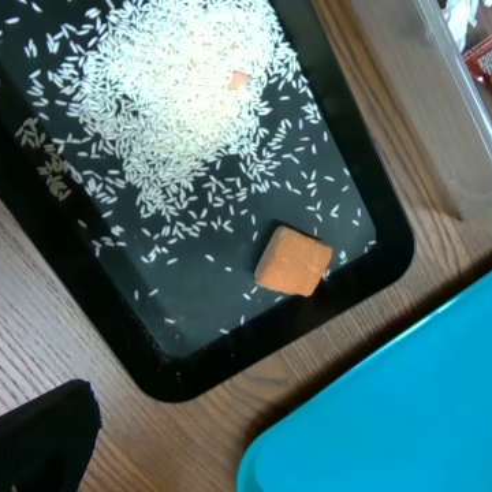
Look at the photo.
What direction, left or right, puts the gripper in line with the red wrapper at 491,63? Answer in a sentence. I'd say right.
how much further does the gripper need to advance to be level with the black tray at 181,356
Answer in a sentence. It's 6.4 in.
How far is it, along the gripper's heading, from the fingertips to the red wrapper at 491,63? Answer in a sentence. That'd be 9.2 in.
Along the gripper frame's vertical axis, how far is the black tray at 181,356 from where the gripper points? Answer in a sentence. It's 4.8 in down in the gripper's frame.
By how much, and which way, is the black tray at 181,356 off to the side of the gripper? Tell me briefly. 3.3 in left, more or less.
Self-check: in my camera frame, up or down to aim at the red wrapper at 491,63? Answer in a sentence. Camera frame says up.
